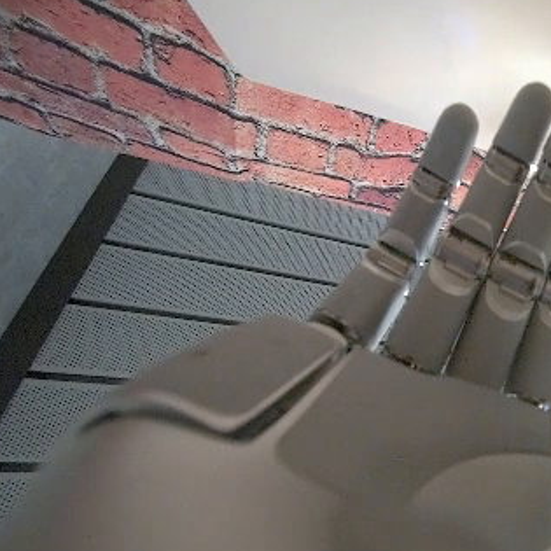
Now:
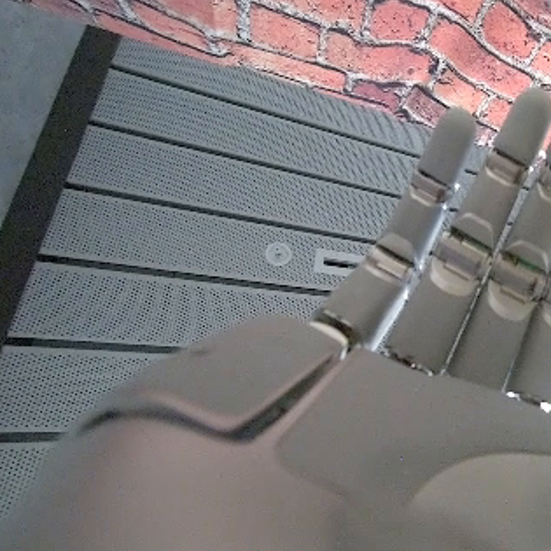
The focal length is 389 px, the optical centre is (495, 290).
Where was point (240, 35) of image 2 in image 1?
[257, 154]
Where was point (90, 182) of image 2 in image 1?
[94, 297]
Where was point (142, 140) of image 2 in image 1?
[151, 255]
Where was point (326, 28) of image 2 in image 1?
[335, 145]
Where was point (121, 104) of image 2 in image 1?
[136, 224]
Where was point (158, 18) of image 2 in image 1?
[184, 143]
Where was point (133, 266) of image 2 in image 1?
[125, 378]
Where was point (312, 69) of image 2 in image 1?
[320, 179]
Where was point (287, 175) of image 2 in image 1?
[292, 282]
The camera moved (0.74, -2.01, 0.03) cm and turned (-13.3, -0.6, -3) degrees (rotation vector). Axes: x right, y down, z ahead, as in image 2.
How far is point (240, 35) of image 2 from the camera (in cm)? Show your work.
Same point in image 1: (257, 154)
Lens distortion: small, but non-square pixels can throw off triangulation
Depth by eye ≈ 55.9 cm
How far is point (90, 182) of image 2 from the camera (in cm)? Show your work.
Same point in image 1: (94, 297)
Lens distortion: small, but non-square pixels can throw off triangulation
Depth by eye ≈ 107.9 cm
